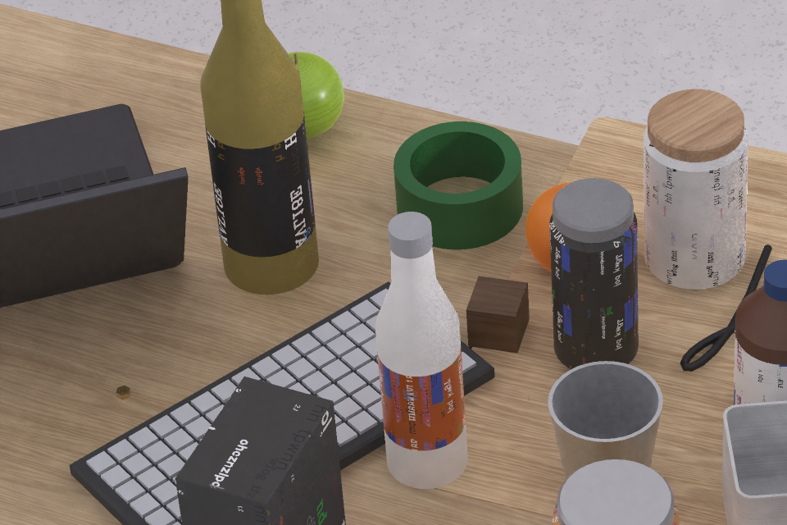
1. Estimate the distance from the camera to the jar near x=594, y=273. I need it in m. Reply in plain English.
Looks like 2.29 meters.
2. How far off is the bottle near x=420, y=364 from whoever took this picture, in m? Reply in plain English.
Estimated at 2.21 meters.
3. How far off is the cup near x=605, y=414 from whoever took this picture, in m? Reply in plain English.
2.28 meters, roughly.
